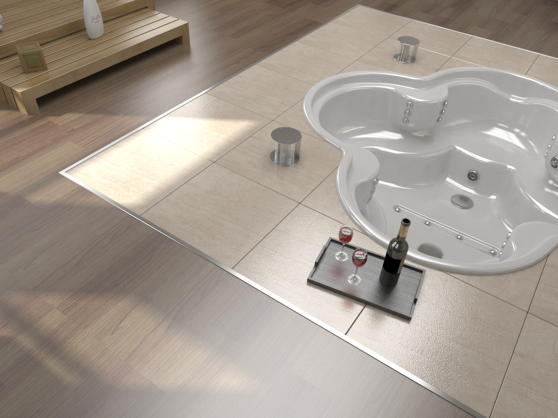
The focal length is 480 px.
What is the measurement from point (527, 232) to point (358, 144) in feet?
4.40

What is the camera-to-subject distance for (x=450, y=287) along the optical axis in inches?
72.9

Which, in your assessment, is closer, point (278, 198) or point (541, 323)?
point (541, 323)

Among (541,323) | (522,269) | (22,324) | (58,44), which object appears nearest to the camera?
(22,324)

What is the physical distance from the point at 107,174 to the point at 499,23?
11.3 ft

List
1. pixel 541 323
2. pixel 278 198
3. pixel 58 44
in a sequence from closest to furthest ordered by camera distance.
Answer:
pixel 541 323 → pixel 278 198 → pixel 58 44

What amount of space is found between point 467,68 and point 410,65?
14.9 inches

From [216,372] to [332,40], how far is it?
2741 millimetres

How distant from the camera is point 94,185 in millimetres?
2195

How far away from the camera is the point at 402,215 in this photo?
10.2 feet

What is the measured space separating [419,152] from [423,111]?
280 mm

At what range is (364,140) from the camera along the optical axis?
3.29 meters

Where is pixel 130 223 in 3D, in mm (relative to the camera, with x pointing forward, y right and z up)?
(2023, -622, -63)

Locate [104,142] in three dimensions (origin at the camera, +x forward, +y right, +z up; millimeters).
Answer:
(2453, -884, 339)

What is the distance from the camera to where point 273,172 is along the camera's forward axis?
2335mm

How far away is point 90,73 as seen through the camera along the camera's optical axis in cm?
283

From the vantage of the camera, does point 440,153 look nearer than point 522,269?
No

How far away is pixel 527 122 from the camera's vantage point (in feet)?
10.8

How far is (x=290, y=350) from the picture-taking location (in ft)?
5.29

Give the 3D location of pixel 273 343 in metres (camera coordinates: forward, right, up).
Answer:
(1.63, -0.02, -0.45)

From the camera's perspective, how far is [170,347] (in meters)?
1.60

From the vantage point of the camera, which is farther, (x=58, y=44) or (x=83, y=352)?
(x=58, y=44)

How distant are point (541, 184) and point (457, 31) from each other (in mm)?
1505
